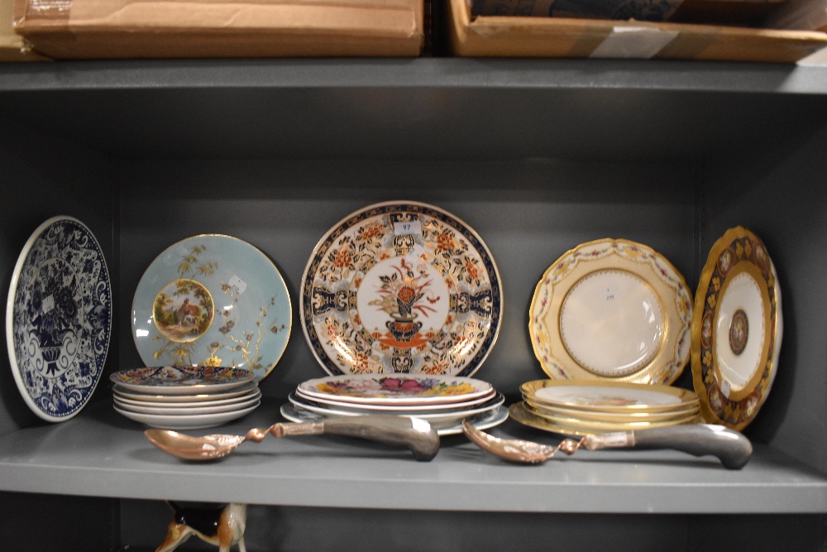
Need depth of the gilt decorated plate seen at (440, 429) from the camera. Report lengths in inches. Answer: roughly 31.1 in
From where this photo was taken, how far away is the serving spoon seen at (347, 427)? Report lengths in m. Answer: roughly 0.752 m
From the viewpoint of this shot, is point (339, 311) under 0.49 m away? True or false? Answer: false
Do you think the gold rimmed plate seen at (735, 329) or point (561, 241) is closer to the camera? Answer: the gold rimmed plate seen at (735, 329)
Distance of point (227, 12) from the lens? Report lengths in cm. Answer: roughly 67.1 cm
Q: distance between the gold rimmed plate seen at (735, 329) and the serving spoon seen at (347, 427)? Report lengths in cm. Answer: roughly 49.7 cm
